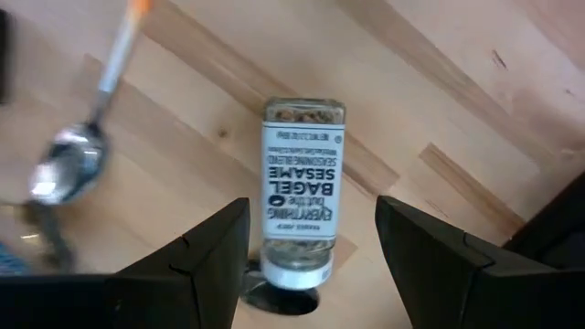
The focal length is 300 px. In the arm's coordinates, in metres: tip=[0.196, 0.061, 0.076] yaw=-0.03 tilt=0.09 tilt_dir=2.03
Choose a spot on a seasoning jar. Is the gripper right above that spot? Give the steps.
Seasoning jar: pixel (302, 196)
Going straight down, the gripper lands at: (315, 173)
Error right in the picture ≈ -0.007 m
Error up in the picture ≈ -0.013 m
Picture right, in the arm's axes = (cos(yaw), sin(yaw)) = (cos(-0.03), sin(-0.03)) = (1.000, -0.030)
Picture up, in the arm's axes = (-sin(yaw), cos(yaw)) = (0.030, 1.000)
Move = error right × picture right + error up × picture up = -0.007 × (1.000, -0.030) + (-0.013) × (0.030, 1.000) = (-0.007, -0.013) m
New position = tip + move = (0.196, 0.061) + (-0.007, -0.013) = (0.189, 0.048) m
Distance to move = √((-0.007)² + (-0.013)²) = 0.015 m
Lined up (within 0.02 m)? 0.015 < 0.02, so yes
